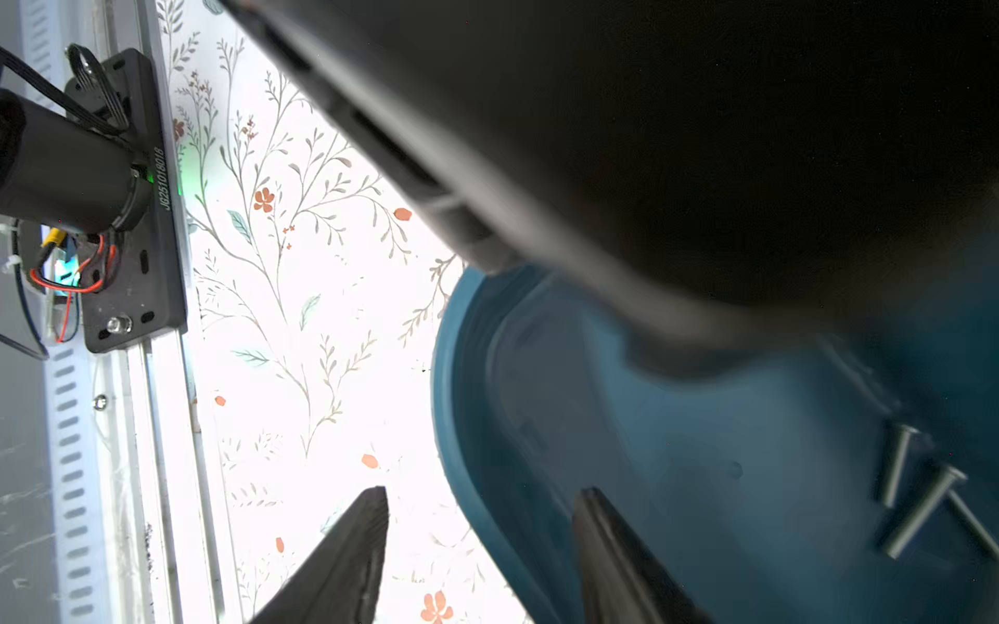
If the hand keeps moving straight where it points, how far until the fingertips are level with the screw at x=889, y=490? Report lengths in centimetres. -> 3.9 cm
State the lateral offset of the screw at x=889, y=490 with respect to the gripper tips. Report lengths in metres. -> Right: 0.169 m
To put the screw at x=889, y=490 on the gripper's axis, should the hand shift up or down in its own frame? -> Down
